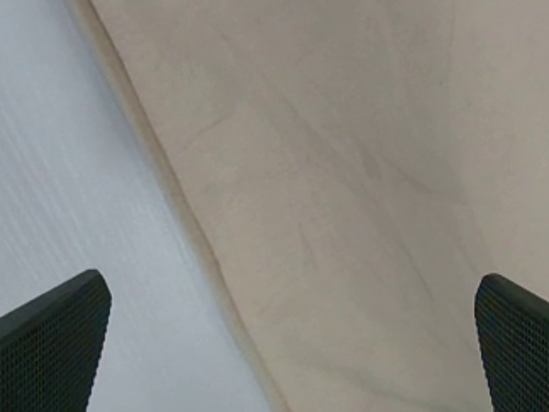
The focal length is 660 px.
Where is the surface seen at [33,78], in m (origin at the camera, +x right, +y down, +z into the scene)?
(-0.096, -0.051, 0.265)

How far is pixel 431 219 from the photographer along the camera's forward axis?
11.75 inches

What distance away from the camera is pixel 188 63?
10.50 inches

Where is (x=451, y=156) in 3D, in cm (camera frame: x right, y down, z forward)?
(7.8, -2.2, 29.0)

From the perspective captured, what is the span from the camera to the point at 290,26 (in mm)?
266

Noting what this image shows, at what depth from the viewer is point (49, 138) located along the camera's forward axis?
27.3 centimetres

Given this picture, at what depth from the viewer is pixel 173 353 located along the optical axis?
12.17 inches

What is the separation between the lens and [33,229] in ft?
0.93

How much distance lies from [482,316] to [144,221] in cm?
17.5

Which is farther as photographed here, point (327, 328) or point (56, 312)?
point (327, 328)

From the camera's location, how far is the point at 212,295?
30.1cm

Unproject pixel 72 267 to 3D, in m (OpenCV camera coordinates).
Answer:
(-0.088, 0.027, 0.291)

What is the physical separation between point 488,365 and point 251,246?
164 millimetres

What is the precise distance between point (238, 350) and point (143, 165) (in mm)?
98

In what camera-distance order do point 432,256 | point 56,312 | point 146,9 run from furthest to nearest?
point 432,256
point 146,9
point 56,312

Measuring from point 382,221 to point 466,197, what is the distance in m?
0.04

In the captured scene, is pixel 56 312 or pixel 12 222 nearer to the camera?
pixel 56 312

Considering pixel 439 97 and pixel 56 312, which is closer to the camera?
pixel 56 312

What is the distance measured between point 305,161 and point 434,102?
0.199ft

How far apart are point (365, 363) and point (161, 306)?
0.332 feet

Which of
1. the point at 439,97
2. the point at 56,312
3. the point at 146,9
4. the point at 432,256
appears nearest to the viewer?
the point at 56,312

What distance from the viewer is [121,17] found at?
259 mm

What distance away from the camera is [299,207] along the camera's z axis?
291 mm
